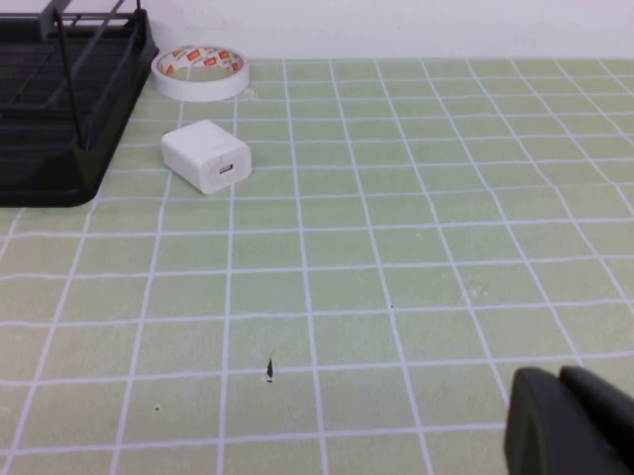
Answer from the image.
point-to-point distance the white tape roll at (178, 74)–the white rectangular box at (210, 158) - 8.5 inches.
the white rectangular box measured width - 2.5 inches.
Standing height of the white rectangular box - 1.1 inches.
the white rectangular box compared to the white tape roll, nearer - The white rectangular box.
